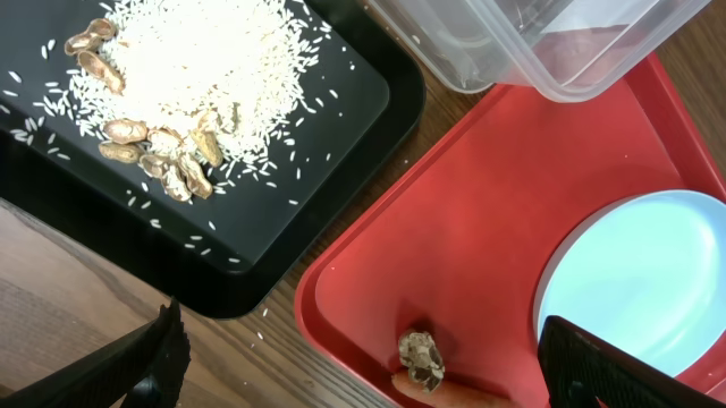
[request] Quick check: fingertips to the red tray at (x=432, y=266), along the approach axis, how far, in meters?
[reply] 0.15 metres ahead.
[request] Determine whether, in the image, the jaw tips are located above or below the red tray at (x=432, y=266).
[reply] In the image, the jaw tips are below the red tray at (x=432, y=266).
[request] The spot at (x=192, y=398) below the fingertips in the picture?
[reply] Yes.
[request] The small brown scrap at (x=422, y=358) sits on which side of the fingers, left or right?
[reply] Hmm, right.
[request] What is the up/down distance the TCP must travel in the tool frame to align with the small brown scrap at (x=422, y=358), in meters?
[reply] Move 0.15 metres down.
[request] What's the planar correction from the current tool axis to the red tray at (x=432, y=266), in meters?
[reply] You'd move 0.05 metres right and 0.09 metres down.
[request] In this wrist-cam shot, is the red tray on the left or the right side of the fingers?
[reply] Right, that's it.
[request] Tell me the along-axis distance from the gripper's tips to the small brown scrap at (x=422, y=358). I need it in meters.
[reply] About 0.12 metres, forward only.
